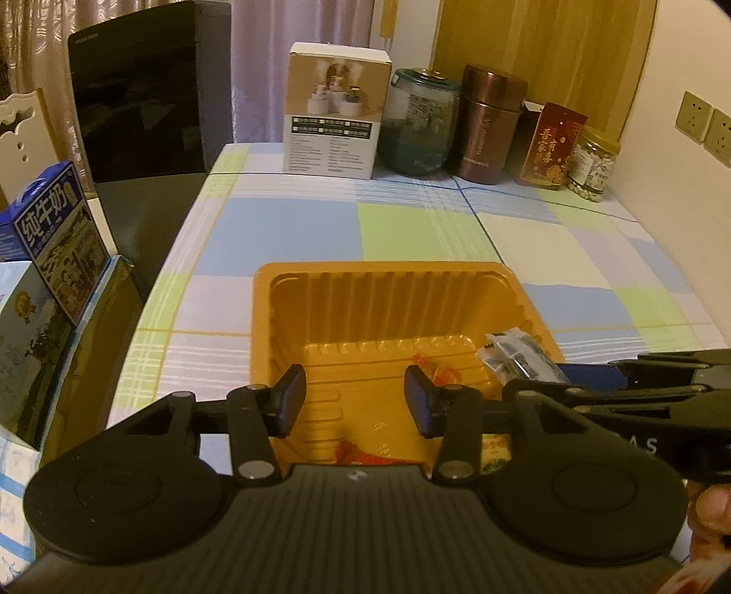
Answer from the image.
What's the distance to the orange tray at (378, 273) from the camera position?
Roughly 24.9 centimeters.

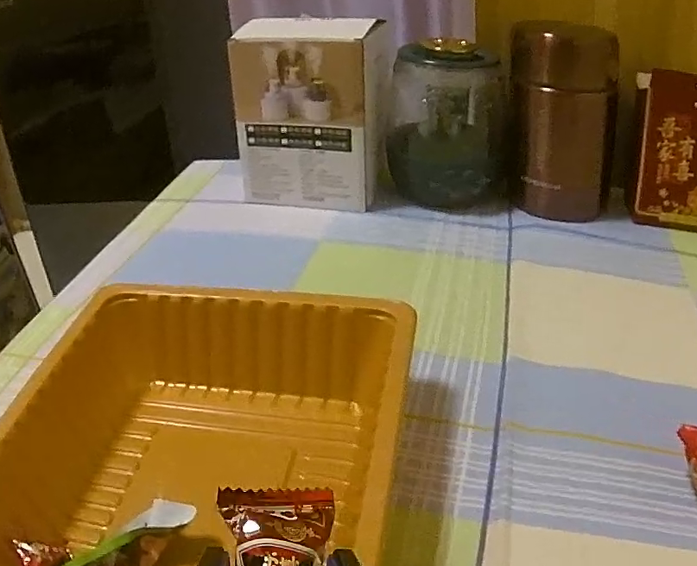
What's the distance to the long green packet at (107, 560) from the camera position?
Roughly 27.4 centimeters.

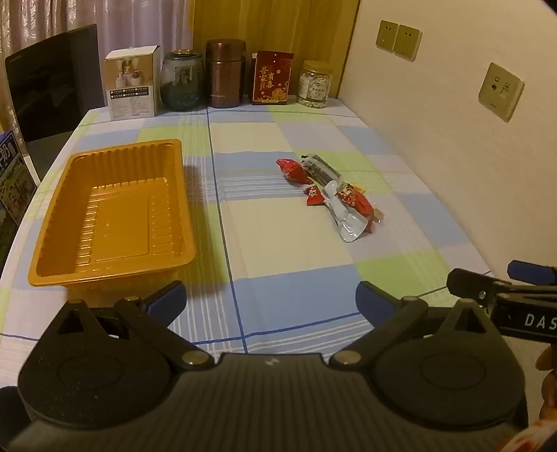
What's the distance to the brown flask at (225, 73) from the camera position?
Roughly 61.0 centimeters.

